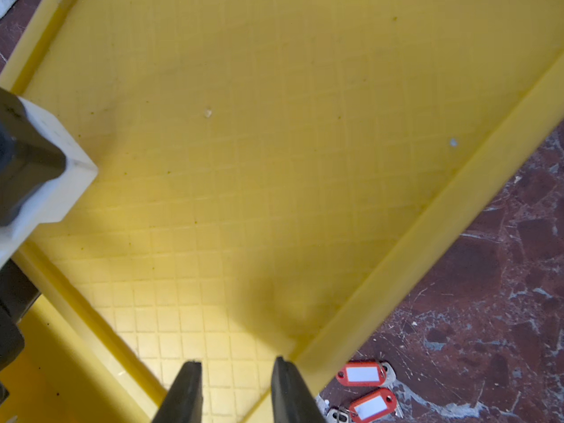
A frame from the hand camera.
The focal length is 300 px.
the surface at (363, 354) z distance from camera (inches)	13
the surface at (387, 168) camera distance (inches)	4
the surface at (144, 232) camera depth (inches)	5
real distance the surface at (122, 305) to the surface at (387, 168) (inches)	4
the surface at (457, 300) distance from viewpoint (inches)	13
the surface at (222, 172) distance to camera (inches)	4
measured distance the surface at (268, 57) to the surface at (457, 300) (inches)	12
